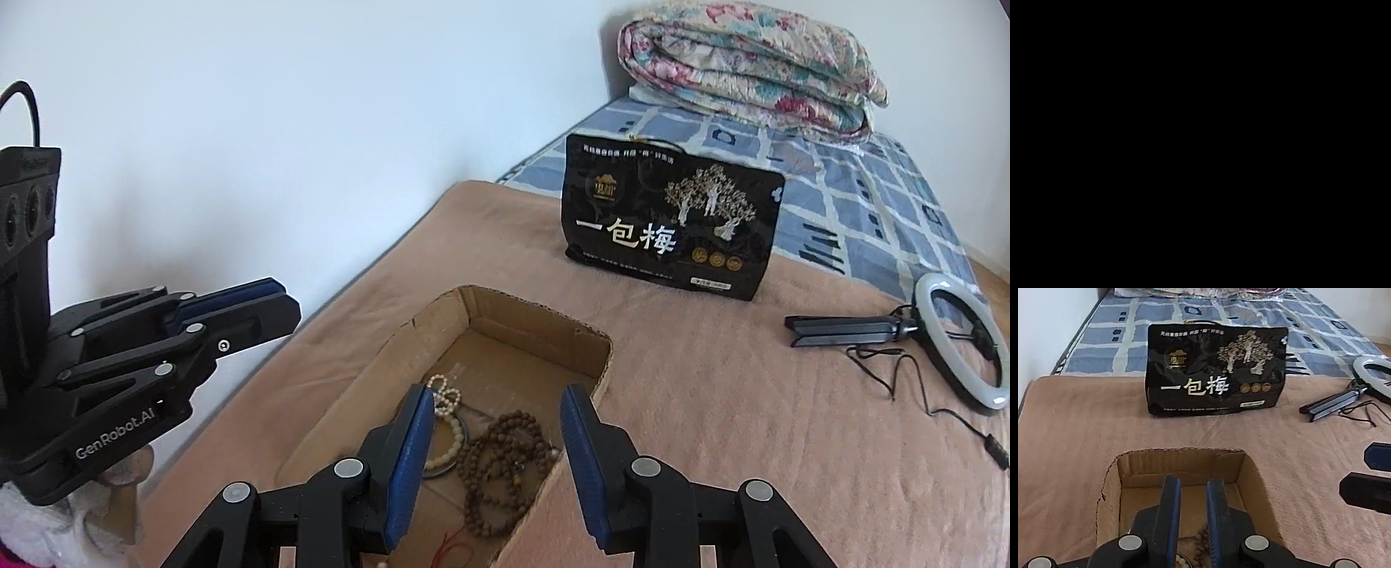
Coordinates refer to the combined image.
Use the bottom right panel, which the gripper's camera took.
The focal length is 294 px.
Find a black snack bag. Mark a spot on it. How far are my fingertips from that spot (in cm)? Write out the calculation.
Where the fingertips would meet: pixel (1191, 488), depth ≈ 13.1 cm
Black snack bag: pixel (1217, 371), depth ≈ 45.8 cm
Forward = object depth − fingertip depth = 45.8 − 13.1 = 32.7 cm
Right of the fingertips ≈ 4.0 cm
Down from the fingertips ≈ -9.8 cm
Distance = √(forward² + right² + down²) = √(32.7² + 4.0² + (-9.8)²) = 34.4 cm
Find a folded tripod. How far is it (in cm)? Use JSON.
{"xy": [1335, 404], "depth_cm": 51.8}
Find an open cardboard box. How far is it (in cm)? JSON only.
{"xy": [1250, 476], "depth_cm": 33.2}
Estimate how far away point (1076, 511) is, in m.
0.324
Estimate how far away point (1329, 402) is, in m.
0.517
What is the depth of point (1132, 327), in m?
0.798
